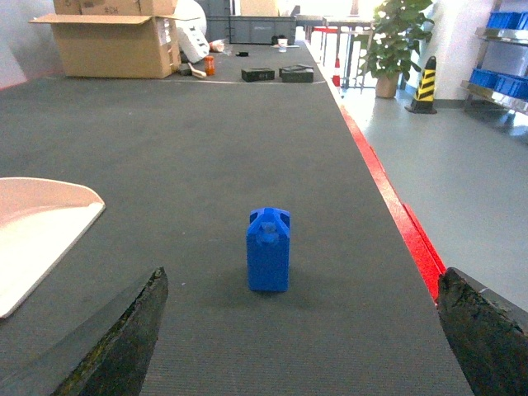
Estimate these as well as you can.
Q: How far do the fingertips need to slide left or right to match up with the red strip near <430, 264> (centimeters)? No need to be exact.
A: Right: 19 centimeters
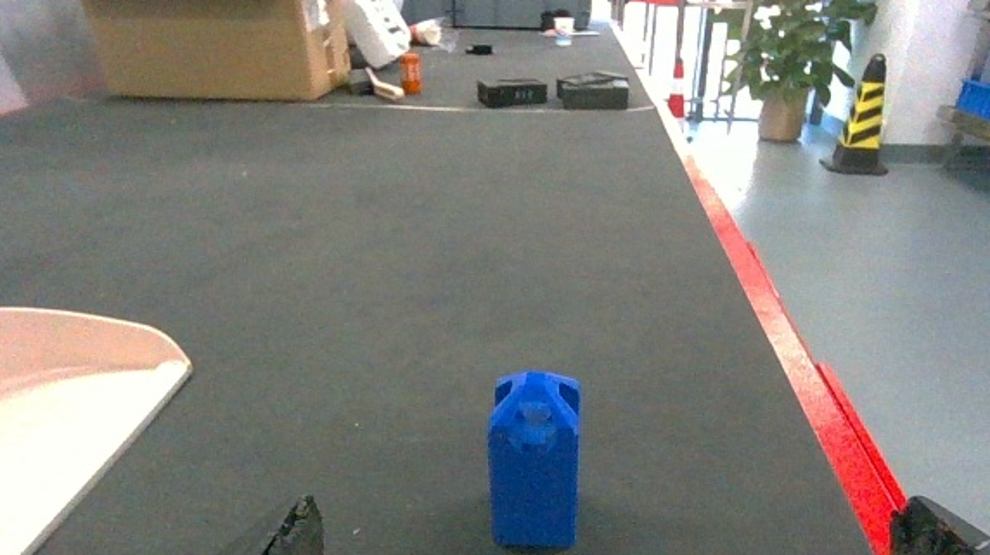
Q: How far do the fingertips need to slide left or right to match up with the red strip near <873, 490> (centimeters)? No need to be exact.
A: Right: 19 centimeters
